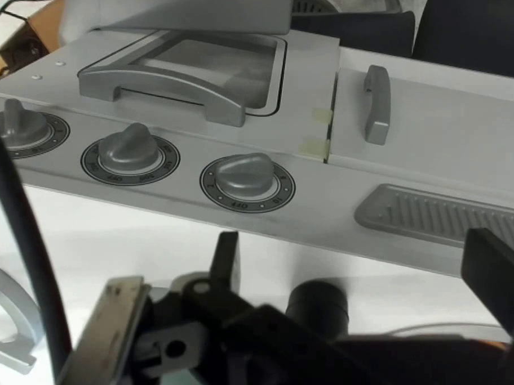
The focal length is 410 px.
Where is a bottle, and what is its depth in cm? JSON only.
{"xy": [318, 309], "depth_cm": 21.3}
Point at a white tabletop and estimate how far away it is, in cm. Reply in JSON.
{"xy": [404, 292], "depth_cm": 22.3}
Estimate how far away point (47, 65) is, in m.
0.350
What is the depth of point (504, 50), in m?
0.514
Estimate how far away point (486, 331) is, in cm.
22.9
